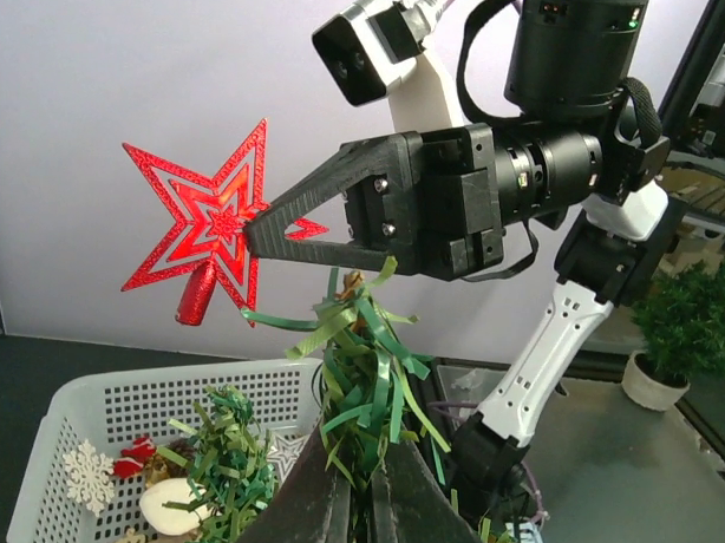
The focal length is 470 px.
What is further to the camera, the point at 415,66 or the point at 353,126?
the point at 353,126

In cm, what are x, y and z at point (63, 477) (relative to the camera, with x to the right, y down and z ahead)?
(-31.2, 21.5, 47.6)

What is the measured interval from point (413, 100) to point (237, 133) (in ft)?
1.63

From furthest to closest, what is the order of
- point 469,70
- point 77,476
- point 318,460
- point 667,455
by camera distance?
point 667,455, point 469,70, point 77,476, point 318,460

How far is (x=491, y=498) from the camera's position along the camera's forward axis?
1.791 ft

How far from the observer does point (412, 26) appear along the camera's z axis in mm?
204

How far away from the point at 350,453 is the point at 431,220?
15.6cm

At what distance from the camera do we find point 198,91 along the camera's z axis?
0.64 meters

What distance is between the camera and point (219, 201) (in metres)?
0.20

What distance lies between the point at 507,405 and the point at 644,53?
0.54m

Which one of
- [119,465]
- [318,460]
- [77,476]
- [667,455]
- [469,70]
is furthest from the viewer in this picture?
[667,455]

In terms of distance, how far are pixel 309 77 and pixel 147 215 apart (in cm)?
33.2

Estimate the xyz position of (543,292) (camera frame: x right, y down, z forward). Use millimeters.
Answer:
(330, 38, 844)

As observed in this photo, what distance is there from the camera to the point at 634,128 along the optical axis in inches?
10.91

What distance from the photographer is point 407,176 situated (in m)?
0.21

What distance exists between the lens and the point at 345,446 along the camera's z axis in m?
0.07

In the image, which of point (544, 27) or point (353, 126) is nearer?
point (544, 27)

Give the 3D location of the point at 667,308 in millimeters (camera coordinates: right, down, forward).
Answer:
(518, 63, 781)

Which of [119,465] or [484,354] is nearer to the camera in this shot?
[119,465]

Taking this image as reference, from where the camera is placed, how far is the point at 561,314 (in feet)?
1.69

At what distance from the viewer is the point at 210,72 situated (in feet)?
2.06

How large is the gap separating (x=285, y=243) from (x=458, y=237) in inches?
3.01

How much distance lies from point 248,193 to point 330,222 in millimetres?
531
